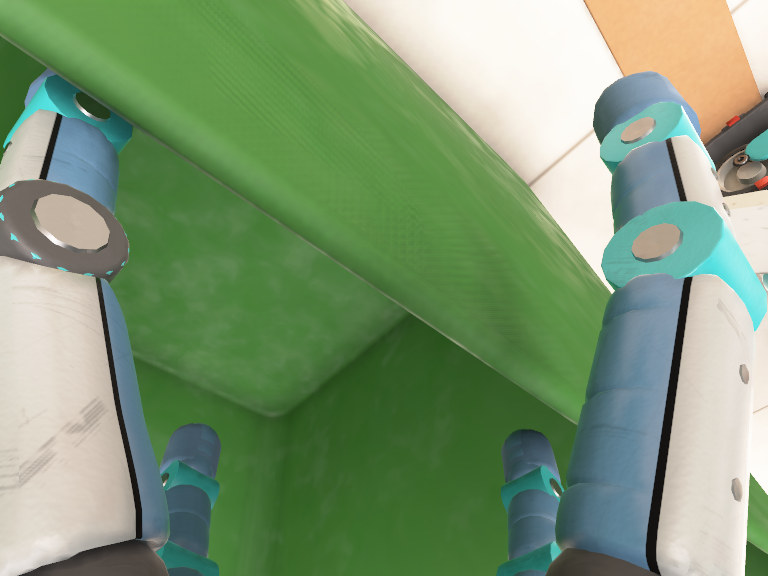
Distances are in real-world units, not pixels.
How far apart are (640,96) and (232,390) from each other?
656 millimetres

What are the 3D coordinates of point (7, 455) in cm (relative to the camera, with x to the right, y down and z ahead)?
(-3.3, 1.5, 4.2)

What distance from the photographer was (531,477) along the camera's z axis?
13.5 cm

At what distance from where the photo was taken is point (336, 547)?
49.0cm

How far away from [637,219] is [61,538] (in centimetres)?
7.3

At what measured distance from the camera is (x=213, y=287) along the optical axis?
555mm

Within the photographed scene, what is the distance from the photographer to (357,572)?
1.484 feet

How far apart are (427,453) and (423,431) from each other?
0.078 feet

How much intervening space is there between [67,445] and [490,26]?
0.45m

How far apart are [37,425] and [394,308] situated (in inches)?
21.50

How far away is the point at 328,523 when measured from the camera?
0.52m

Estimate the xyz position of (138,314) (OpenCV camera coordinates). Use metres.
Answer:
(-0.288, 0.031, 0.574)

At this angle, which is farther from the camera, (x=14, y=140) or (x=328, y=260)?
(x=328, y=260)

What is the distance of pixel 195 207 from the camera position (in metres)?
0.49

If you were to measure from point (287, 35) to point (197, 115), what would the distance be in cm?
9.7

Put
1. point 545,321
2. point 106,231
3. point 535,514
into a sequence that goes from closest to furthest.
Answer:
point 106,231
point 535,514
point 545,321

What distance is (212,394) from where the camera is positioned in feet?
2.16

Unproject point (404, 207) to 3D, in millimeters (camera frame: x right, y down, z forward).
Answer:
(5, -20, 119)

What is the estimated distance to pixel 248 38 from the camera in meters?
0.12

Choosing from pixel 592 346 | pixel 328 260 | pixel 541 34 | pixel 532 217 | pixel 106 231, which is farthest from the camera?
pixel 328 260

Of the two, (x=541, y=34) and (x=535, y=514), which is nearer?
(x=535, y=514)

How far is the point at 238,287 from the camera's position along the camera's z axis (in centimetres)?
55.7

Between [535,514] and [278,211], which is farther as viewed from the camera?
[535,514]
